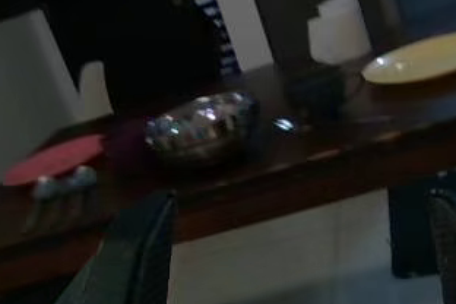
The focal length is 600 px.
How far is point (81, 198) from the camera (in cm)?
86.1
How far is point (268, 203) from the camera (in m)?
0.712
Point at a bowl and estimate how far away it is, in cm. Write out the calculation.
Position in the image: (209, 130)
Endpoints: (156, 152), (258, 109)
Size in the image = √((258 - 156)² + (152 - 109)²) = 111 px
Actual size ≈ 14.7 cm
Depth = focal length × actual size / size in the image = 600 × 14.7 / 111 = 79.5 cm
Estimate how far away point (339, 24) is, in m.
1.113
